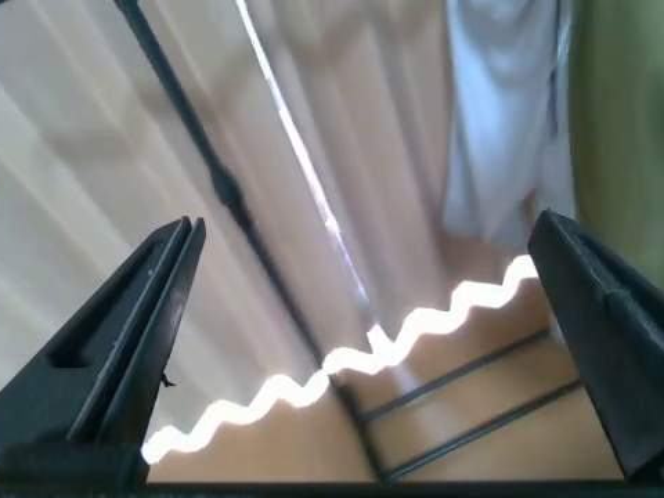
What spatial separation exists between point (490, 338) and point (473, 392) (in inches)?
6.76

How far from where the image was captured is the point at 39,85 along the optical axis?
684 millimetres

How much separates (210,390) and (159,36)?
0.928 metres

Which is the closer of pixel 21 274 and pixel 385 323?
pixel 21 274

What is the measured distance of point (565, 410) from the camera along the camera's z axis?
1079mm

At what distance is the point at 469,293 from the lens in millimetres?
1295

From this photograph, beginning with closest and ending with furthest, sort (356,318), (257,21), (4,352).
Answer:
(257,21) < (4,352) < (356,318)

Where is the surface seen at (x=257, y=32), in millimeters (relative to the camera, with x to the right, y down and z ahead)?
(-117, -344, 711)

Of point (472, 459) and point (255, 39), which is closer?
point (255, 39)

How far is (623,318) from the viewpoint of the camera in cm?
8.8

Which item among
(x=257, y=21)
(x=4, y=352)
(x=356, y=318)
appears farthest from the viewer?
(x=356, y=318)

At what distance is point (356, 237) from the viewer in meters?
1.034

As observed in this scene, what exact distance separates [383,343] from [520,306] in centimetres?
41.4

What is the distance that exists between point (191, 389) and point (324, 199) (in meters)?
0.674

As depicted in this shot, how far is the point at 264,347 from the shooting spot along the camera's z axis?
1221mm

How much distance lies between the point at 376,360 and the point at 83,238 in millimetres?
827

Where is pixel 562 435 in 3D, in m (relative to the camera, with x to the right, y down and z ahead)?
(0.538, 0.435, 1.041)

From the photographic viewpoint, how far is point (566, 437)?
1.036 meters

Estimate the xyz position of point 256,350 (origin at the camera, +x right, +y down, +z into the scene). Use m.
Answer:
(-0.203, 0.274, 1.215)

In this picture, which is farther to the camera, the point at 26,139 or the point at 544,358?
the point at 544,358

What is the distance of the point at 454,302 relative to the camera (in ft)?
4.264

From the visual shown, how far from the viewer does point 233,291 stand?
1062 mm

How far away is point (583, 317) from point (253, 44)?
2.395ft
